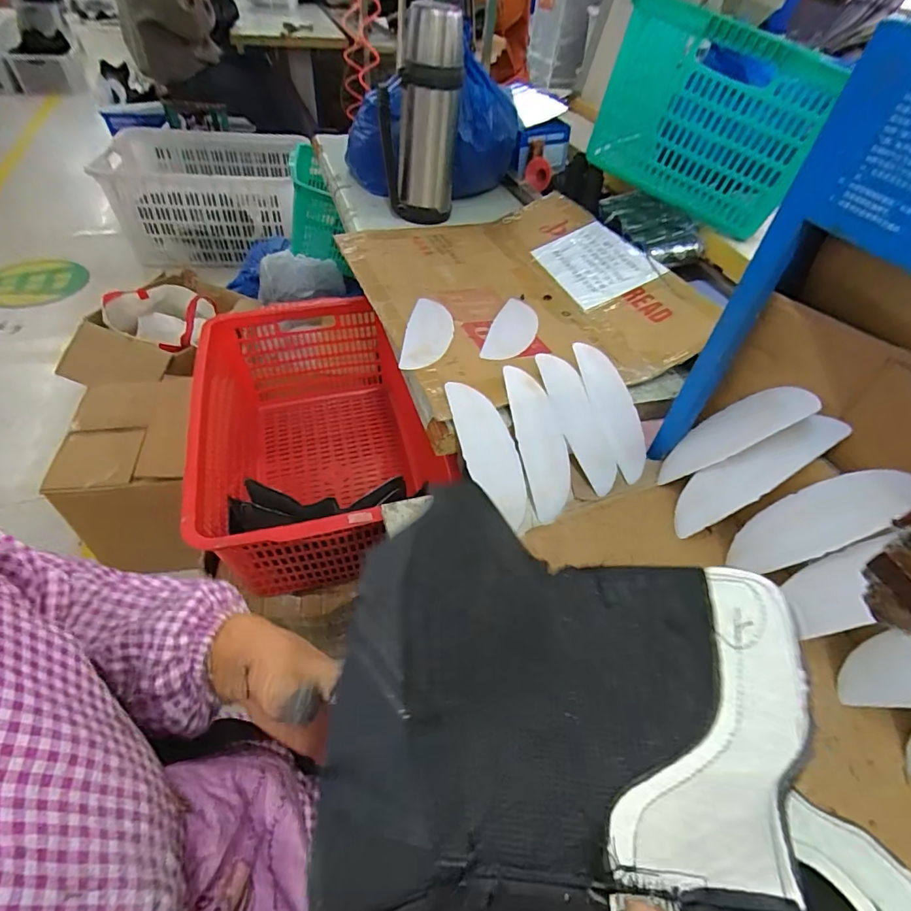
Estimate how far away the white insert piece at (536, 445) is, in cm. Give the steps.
Endpoints: (513, 367), (552, 522)
Physical size ≈ 19.9 cm
Apparent size = √((552 − 513)² + (522 − 367)²) = 160 px
Focal length ≈ 500 px
Depth = focal length × physical size ÷ apparent size = 500 × 19.9 ÷ 160 = 62.2 cm
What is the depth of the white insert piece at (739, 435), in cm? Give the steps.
Endpoints: (657, 480), (817, 396)
Physical size ≈ 20.8 cm
Apparent size = √((817 − 657)² + (480 − 396)²) = 181 px
Depth = focal length × physical size ÷ apparent size = 500 × 20.8 ÷ 181 = 57.5 cm
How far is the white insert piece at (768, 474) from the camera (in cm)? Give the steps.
Endpoints: (674, 515), (847, 425)
Physical size ≈ 21.5 cm
Apparent size = √((847 − 674)² + (515 − 425)²) = 195 px
Depth = focal length × physical size ÷ apparent size = 500 × 21.5 ÷ 195 = 55.1 cm
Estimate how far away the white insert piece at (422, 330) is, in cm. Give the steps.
Endpoints: (433, 300), (407, 371)
Physical size ≈ 10.8 cm
Apparent size = √((433 − 407)² + (371 − 300)²) = 76 px
Depth = focal length × physical size ÷ apparent size = 500 × 10.8 ÷ 76 = 71.1 cm
